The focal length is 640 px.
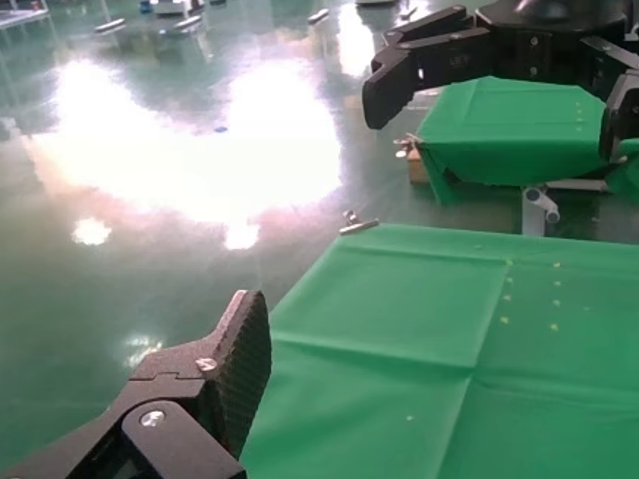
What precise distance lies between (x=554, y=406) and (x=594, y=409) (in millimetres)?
49

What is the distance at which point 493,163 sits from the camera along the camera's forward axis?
63.05 inches

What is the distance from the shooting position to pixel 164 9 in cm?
612.5

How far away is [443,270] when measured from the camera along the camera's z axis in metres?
1.035

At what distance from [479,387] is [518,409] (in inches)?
2.34

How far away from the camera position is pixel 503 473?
2.194 feet

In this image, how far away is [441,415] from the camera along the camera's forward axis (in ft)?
2.477

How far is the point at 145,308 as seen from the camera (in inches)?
91.16

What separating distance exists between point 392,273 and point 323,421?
0.337 meters

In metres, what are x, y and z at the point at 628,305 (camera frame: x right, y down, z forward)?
(0.467, 0.099, 0.901)

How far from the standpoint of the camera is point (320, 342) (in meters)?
0.899

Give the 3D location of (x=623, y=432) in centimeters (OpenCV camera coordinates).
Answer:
(35.8, 22.9, 69.3)

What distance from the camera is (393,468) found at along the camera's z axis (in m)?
0.696

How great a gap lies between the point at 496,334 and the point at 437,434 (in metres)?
0.207

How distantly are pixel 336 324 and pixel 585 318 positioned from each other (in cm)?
36.7

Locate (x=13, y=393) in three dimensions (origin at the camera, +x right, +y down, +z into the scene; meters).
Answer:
(-0.877, 0.455, 2.014)

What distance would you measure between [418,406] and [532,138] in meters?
1.001

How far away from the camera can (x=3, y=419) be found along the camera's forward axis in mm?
1921
